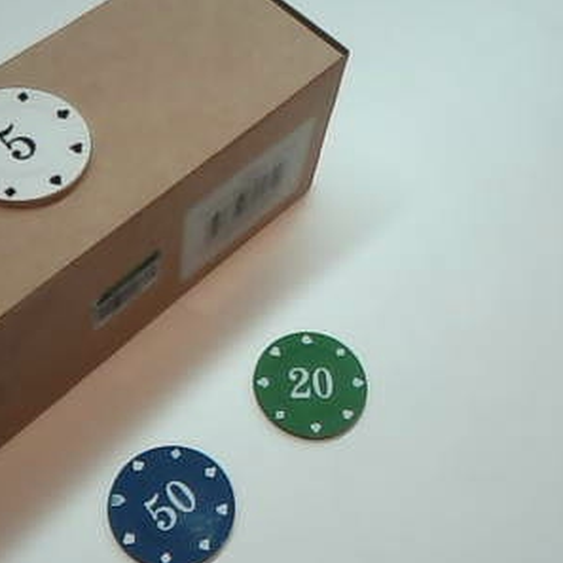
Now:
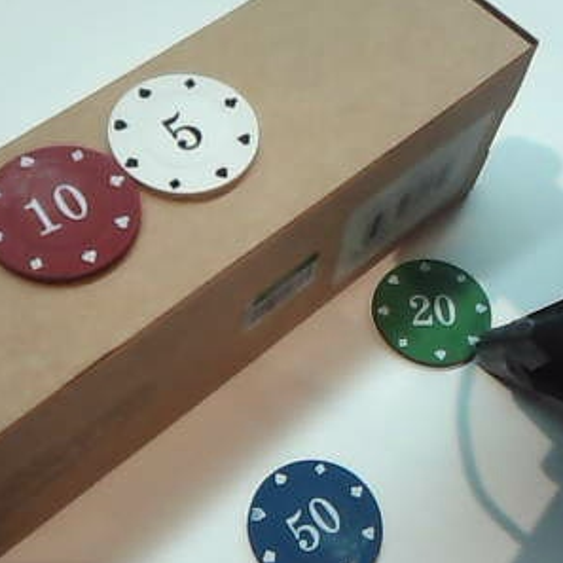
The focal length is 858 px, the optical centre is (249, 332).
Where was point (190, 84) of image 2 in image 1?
[23, 97]
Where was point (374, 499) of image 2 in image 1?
[227, 478]
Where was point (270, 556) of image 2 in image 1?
[130, 538]
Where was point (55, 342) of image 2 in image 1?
out of view
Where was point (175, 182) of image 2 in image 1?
[10, 191]
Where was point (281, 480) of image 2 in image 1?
[138, 467]
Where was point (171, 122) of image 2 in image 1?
[5, 133]
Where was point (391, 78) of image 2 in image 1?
[215, 87]
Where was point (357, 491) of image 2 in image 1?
[211, 472]
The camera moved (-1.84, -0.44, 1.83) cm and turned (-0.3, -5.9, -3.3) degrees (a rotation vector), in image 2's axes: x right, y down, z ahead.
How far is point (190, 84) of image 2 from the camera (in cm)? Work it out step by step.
In image 1: (23, 97)
Lens distortion: small
Without the rotation = (23, 97) rotated by (0.3, 5.9, 3.3) degrees = (129, 87)
Disparity in x = 129 − 190 = -61 px
Pixels from centre = 129 − 249 = -120 px
Depth = (focal length × move right − pixels from centre × move ahead) / disparity = (858 × (-1.84) − (-120) × 1.83) / (-61) = (-1578.72 − (-219.6)) / (-61) = -1359.12 / (-61) = 22.3 cm
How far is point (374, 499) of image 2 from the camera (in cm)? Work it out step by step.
In image 1: (227, 478)
Lens distortion: small
Without the rotation = (227, 478) rotated by (0.3, 5.9, 3.3) degrees = (307, 475)
Disparity in x = 307 − 374 = -67 px
Pixels from centre = 307 − 249 = 58 px
Depth = (focal length × move right − pixels from centre × move ahead) / disparity = (858 × (-1.84) − 58 × 1.83) / (-67) = (-1578.72 − 106.14) / (-67) = -1684.86 / (-67) = 25.1 cm
